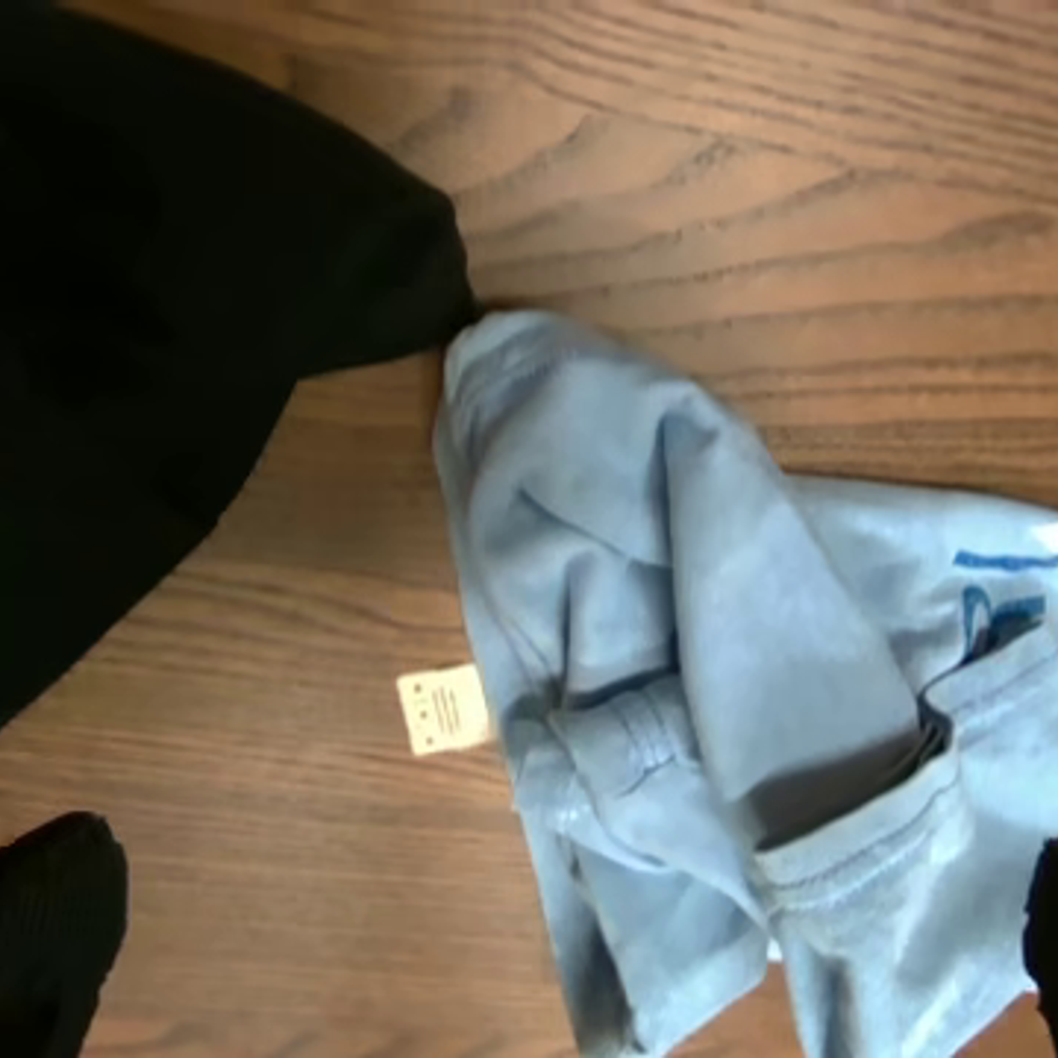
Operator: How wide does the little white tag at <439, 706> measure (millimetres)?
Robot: approx. 23 millimetres
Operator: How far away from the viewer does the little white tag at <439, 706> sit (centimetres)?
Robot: approx. 27.0 centimetres
